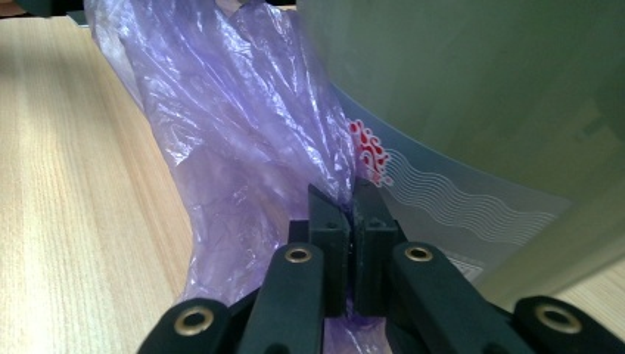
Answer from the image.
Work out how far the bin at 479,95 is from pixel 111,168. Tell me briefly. The bin at 479,95 and pixel 111,168 are 24.2 cm apart.
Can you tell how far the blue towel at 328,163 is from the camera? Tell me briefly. This photo doesn't show any blue towel.
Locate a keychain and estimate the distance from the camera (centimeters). I don't see any keychain in this image.
